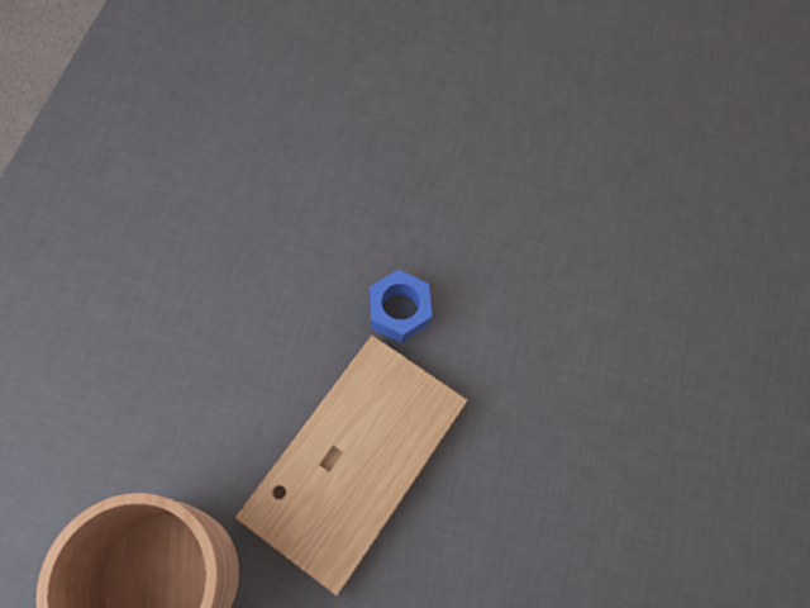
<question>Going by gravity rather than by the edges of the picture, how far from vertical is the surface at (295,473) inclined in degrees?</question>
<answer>roughly 90°</answer>
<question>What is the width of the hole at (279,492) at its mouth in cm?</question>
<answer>roughly 0.7 centimetres</answer>
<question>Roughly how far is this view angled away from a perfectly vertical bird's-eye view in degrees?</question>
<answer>roughly 20°</answer>
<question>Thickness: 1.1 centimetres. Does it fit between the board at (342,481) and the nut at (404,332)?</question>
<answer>no</answer>
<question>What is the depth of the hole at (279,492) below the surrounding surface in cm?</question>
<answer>roughly 1.0 centimetres</answer>
